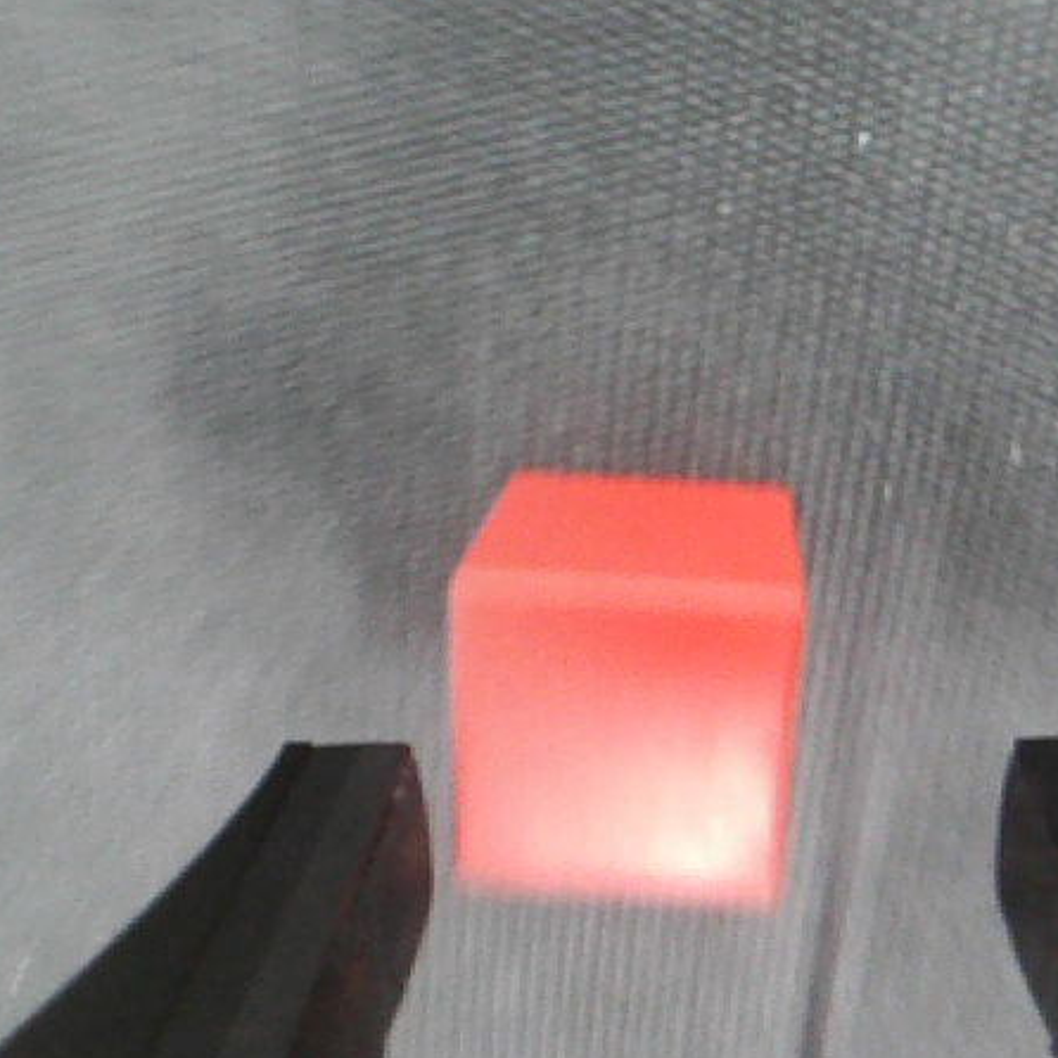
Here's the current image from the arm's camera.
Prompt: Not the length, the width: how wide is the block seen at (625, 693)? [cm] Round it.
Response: Approximately 3 centimetres

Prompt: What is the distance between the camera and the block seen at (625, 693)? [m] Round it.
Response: Approximately 0.11 metres

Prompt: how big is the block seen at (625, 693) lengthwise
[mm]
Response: Approximately 44 millimetres

